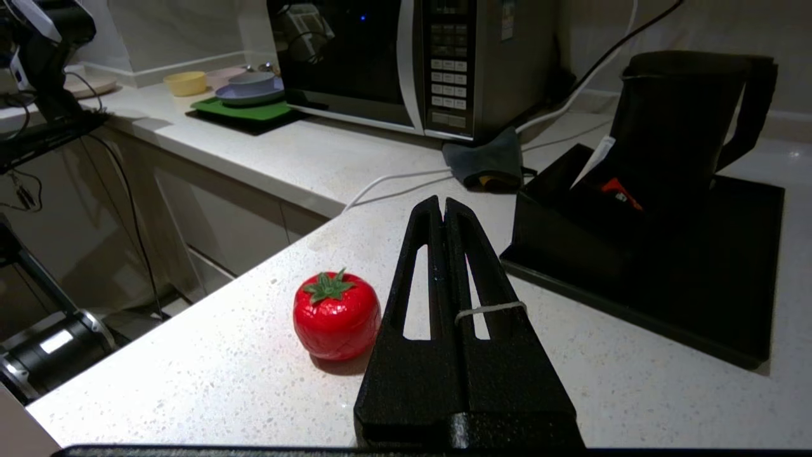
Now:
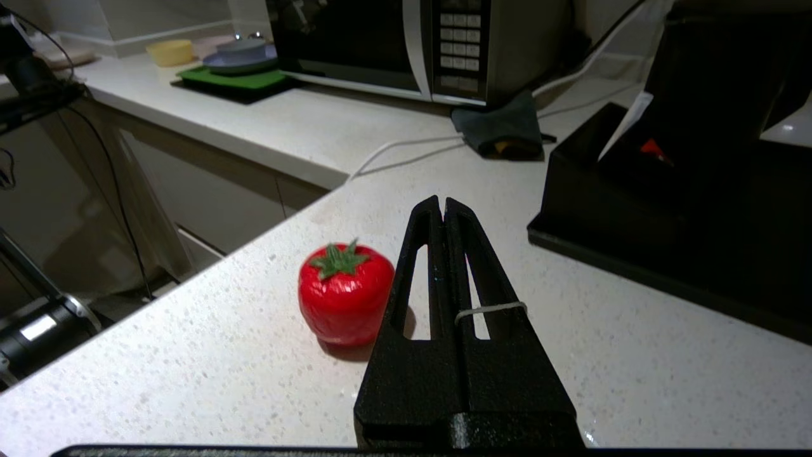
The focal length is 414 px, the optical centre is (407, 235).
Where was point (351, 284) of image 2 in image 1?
[337, 308]
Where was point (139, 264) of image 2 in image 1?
[151, 282]
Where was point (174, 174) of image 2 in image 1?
[186, 197]
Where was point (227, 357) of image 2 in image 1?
[231, 369]
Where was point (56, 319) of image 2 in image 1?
[73, 334]
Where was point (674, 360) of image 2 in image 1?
[617, 377]
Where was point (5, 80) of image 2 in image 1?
[34, 108]
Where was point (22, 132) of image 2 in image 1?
[47, 156]
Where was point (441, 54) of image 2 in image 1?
[432, 93]
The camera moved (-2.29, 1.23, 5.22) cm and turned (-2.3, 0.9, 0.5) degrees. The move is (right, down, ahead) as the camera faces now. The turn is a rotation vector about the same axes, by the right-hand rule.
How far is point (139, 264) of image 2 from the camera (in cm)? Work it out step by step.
Same point in image 1: (151, 282)
Lens distortion: small
With the camera's turn undone = (151, 282) rotated by (2.3, -0.9, -0.5) degrees = (143, 268)
Parallax in x = 143 − 139 = 4 px, too small to triangulate
Depth ≈ 142.9 cm
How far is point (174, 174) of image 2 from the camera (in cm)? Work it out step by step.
Same point in image 1: (186, 197)
Lens distortion: small
With the camera's turn undone = (186, 197) rotated by (2.3, -0.9, -0.5) degrees = (176, 182)
Parallax in y = 182 − 174 = 8 px, too small to triangulate
Depth ≈ 99.1 cm
